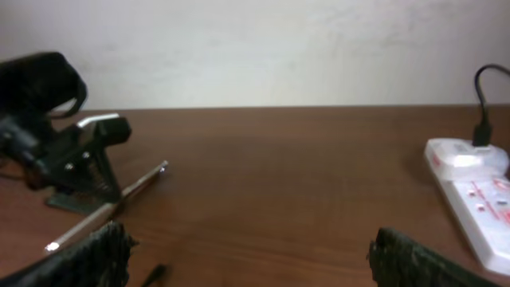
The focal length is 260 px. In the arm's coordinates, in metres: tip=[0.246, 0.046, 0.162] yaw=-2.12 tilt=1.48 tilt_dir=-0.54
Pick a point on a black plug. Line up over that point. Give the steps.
Black plug: at (482, 131)
Spot straight below the gripper: below the image
Error right in the image ≈ 0.258 m
Error up in the image ≈ 0.205 m
Image right, in the arm's axes = (cos(yaw), sin(yaw)) = (cos(-2.12), sin(-2.12)) = (-0.522, -0.853)
Image up, in the arm's axes = (-sin(yaw), cos(yaw)) = (0.853, -0.522)
Move = error right × image right + error up × image up = 0.258 × (-0.522, -0.853) + 0.205 × (0.853, -0.522) = (0.040, -0.327) m
Goal = tip + move = (0.246, 0.046) + (0.040, -0.327) = (0.286, -0.281) m
Length of the move = √(0.040² + (-0.327)²) = 0.329 m
Lined up before moving (within 0.02 m)? 0.329 ≥ 0.02, so no
